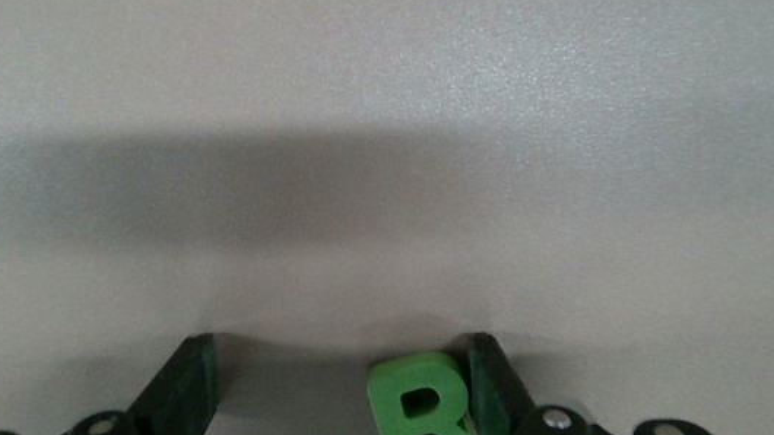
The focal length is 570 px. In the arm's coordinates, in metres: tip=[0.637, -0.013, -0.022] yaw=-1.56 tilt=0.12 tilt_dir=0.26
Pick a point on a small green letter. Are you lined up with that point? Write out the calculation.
Small green letter: pixel (416, 393)
Where the gripper would land: (342, 353)
Error right in the image ≈ 0.021 m
Error up in the image ≈ -0.004 m
Image right, in the arm's axes = (cos(yaw), sin(yaw)) = (cos(-1.56), sin(-1.56)) = (0.011, -1.000)
Image up, in the arm's axes = (-sin(yaw), cos(yaw)) = (1.000, 0.011)
Move = error right · image right + error up · image up = 0.021 · (0.011, -1.000) + (-0.004) · (1.000, 0.011) = (-0.004, -0.021) m
Target = tip + move = (0.637, -0.013) + (-0.004, -0.021) = (0.633, -0.034) m
Length of the move = √((-0.004)² + (-0.021)²) = 0.021 m
Lined up (within 0.02 m)? 0.021 ≥ 0.02, so no
